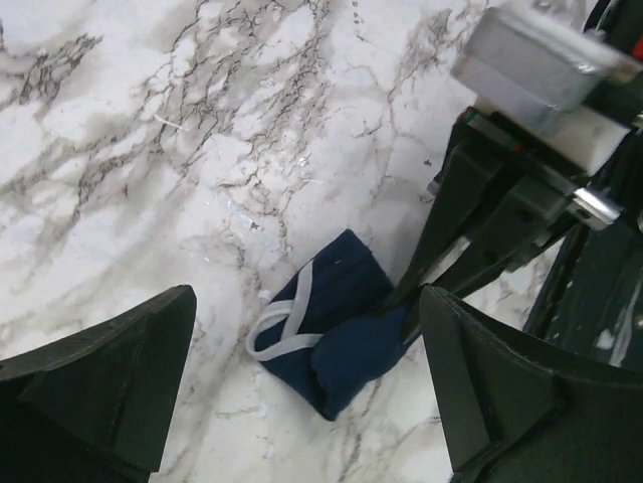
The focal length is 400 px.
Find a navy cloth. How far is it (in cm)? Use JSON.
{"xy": [360, 347], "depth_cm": 22.8}
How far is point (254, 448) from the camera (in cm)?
23.5
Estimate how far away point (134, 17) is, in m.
0.281
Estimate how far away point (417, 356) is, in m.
0.280
